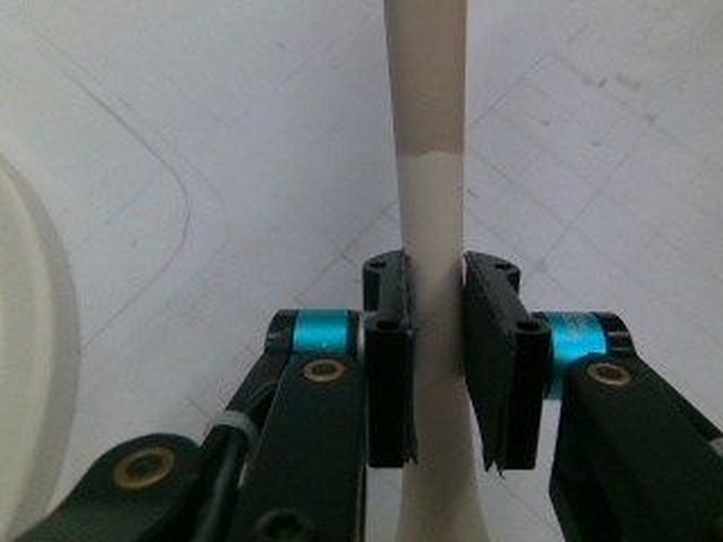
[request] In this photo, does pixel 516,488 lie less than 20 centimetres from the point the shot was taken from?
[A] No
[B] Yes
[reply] B
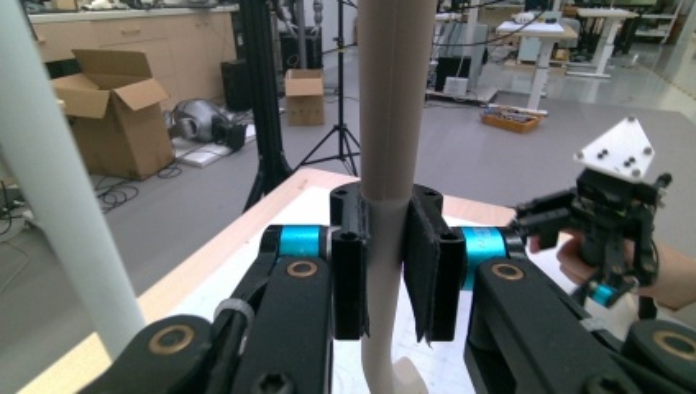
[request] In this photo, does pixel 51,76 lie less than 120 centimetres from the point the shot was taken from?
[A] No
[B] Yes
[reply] A
